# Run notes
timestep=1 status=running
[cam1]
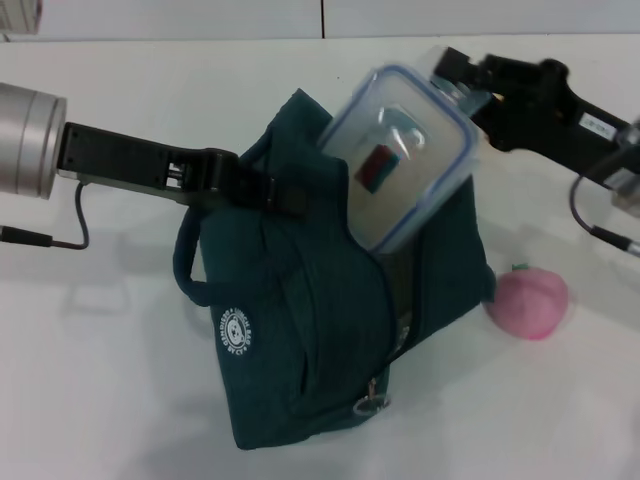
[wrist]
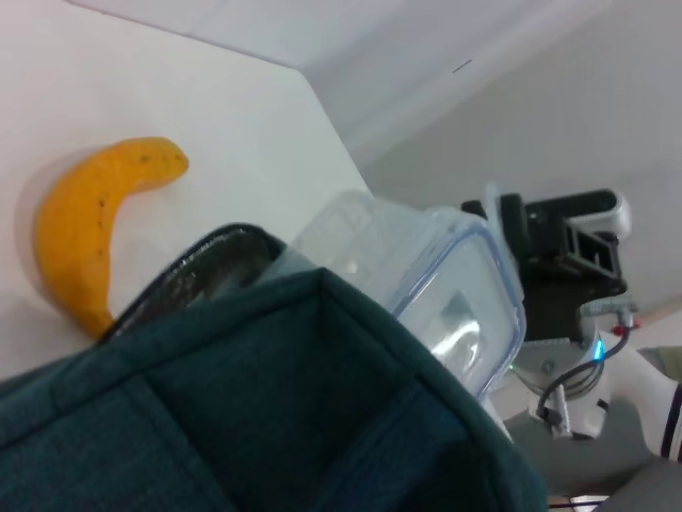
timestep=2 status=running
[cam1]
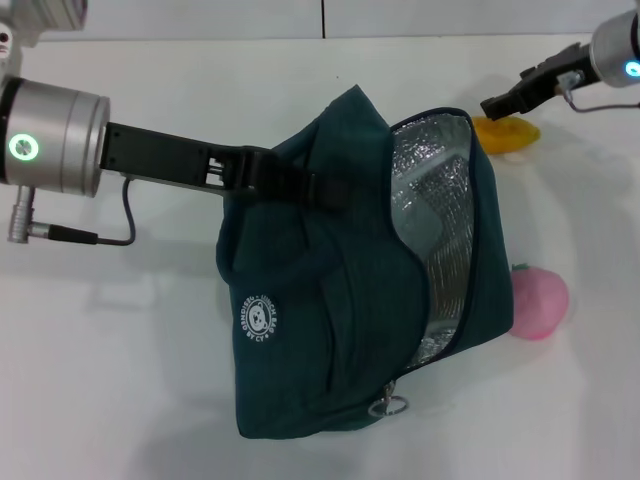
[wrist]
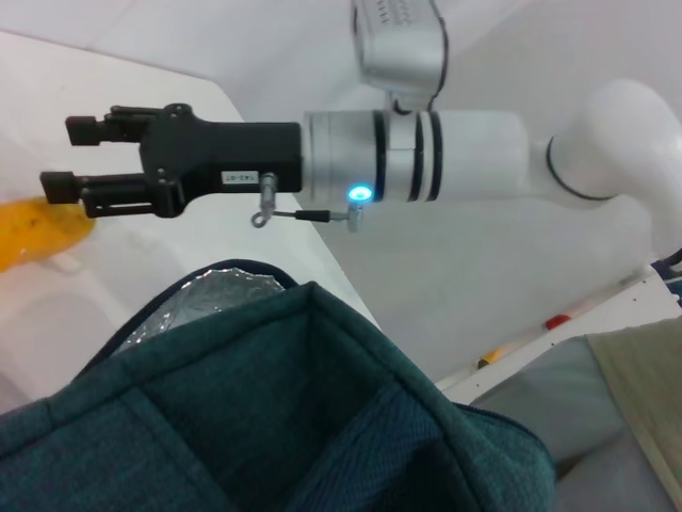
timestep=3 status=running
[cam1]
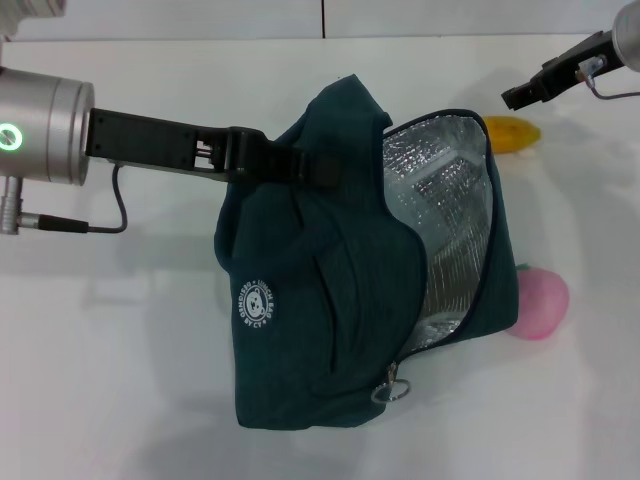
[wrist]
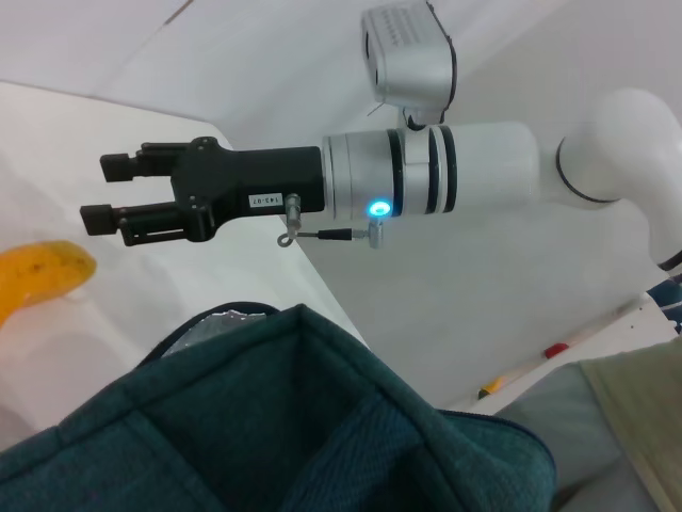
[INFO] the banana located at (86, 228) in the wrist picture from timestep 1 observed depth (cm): 35.9
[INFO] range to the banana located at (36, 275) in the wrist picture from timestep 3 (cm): 38.3
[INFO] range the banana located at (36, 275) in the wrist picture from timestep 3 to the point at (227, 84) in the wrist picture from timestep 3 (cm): 43.5
